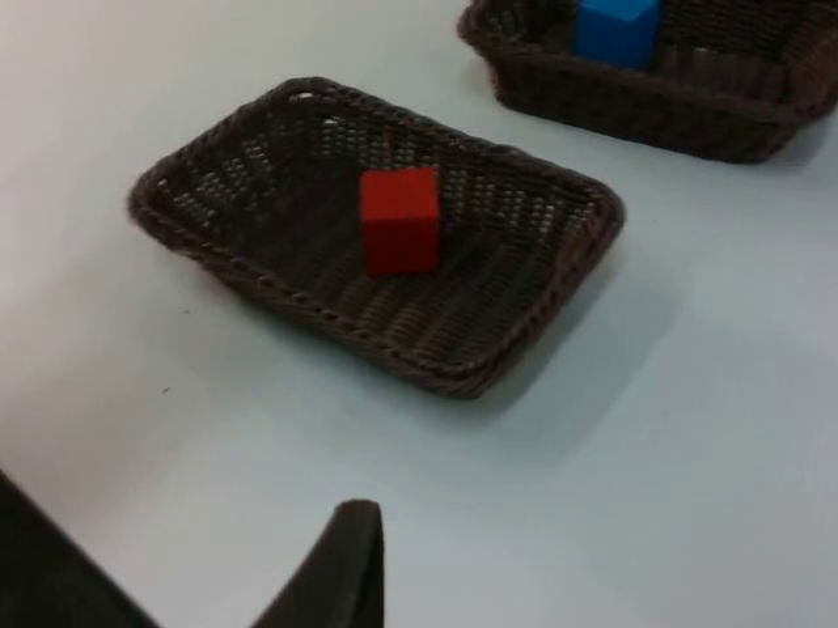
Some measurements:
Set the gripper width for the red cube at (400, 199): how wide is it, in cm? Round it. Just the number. 5
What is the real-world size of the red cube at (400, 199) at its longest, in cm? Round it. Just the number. 7
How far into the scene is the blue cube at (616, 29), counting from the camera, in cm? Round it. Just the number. 64
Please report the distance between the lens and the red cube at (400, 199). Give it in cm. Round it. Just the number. 51
